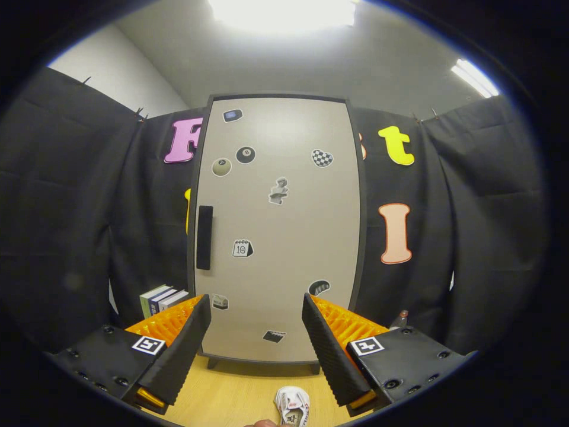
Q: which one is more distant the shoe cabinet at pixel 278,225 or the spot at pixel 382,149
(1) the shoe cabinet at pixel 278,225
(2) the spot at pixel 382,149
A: (2)
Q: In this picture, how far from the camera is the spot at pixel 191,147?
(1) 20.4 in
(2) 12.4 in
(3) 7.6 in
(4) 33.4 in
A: (4)
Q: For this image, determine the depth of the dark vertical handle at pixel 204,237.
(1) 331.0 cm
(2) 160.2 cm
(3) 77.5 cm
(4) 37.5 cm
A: (4)
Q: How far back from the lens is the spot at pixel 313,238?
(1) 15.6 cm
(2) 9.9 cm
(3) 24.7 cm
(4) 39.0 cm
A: (4)
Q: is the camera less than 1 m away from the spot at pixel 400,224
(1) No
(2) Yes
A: (2)
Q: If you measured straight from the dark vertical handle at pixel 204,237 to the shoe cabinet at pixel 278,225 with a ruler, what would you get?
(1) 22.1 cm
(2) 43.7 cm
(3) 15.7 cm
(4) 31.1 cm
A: (3)
